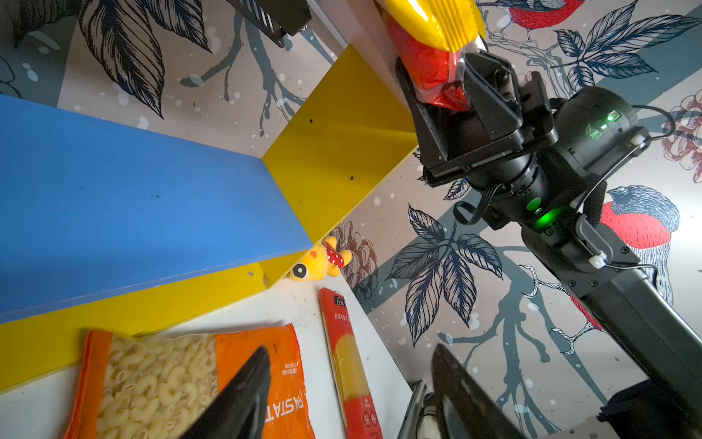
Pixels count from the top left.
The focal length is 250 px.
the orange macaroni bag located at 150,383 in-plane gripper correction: left: 204 millimeters, down: 172 millimeters
